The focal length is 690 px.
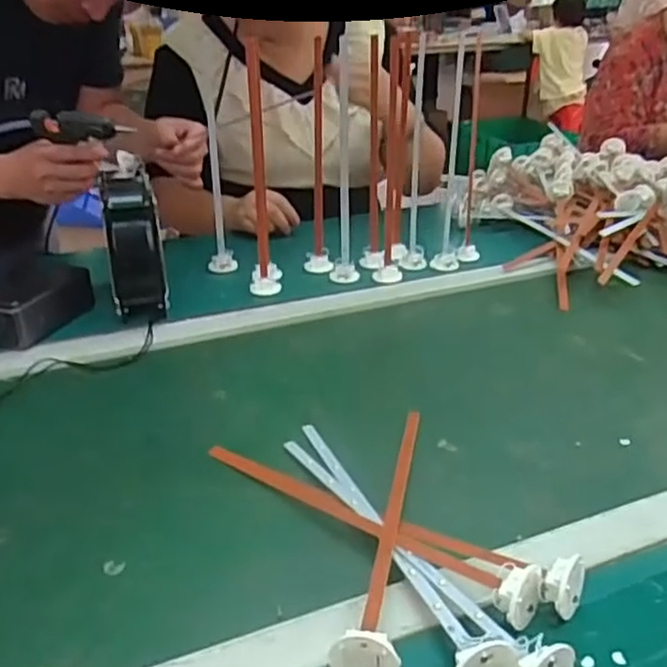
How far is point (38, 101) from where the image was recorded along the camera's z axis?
3.680 feet

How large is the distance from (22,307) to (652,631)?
2.134 feet

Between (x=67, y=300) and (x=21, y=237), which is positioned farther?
(x=21, y=237)

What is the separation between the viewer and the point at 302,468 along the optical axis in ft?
1.880

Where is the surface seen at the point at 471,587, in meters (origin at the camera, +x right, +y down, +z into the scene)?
(0.087, 0.161, 0.439)

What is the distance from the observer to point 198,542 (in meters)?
0.508

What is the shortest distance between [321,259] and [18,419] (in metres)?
0.457

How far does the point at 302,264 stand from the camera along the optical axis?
98.1 centimetres

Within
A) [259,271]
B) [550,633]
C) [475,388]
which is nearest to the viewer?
[550,633]

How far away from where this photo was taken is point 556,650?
37.4cm

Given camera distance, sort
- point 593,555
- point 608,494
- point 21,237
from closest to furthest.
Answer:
point 593,555 < point 608,494 < point 21,237

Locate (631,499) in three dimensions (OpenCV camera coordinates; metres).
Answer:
(0.228, 0.127, 0.531)

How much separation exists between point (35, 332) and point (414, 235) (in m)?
0.497

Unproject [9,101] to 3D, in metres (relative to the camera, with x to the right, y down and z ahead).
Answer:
(-0.500, -0.358, 1.072)

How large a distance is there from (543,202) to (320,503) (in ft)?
2.544

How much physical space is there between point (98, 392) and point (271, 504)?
0.241 meters

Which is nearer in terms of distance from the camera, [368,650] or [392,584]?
[368,650]

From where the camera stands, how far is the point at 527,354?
740 millimetres

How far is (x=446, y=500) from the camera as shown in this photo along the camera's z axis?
0.544 metres

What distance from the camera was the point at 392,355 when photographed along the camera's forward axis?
72.3 centimetres

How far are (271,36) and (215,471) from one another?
0.864 meters

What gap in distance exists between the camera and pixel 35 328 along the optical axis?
29.77 inches

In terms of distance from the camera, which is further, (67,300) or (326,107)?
(326,107)
